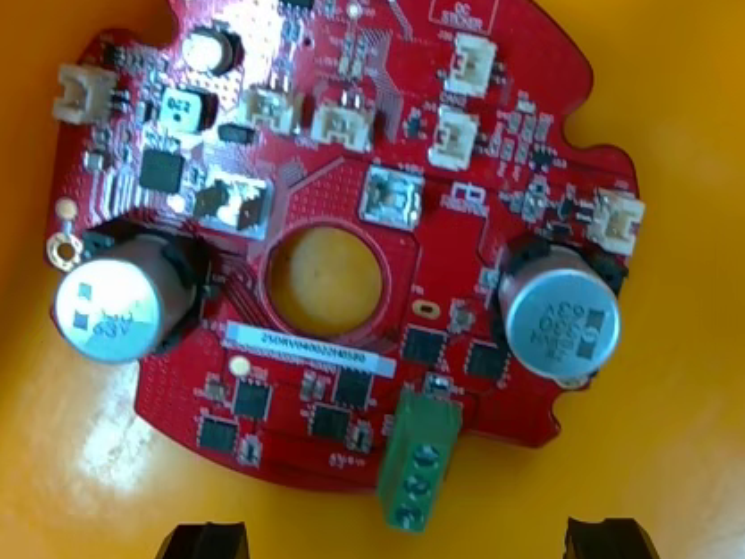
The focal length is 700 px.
From where this photo was taken, how far away is the green terminal block located at x=415, y=472?
103 millimeters
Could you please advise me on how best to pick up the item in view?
Hold it gently by its edges, and avoid pressing on the mounted components.
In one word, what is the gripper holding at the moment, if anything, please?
Nothing
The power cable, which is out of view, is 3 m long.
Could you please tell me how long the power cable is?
3 m
will need to grip the tall capacitors located at x=565, y=318, how wide is it
18 millimeters
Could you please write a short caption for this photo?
A red circuit board with a hole in its middle lies on a yellow-orange surface.
Tell me the distance from the viewpoint to the tall capacitors located at x=565, y=318.
94 millimeters
How long is the green terminal block located at x=415, y=472, as best you can tell?
20 millimeters
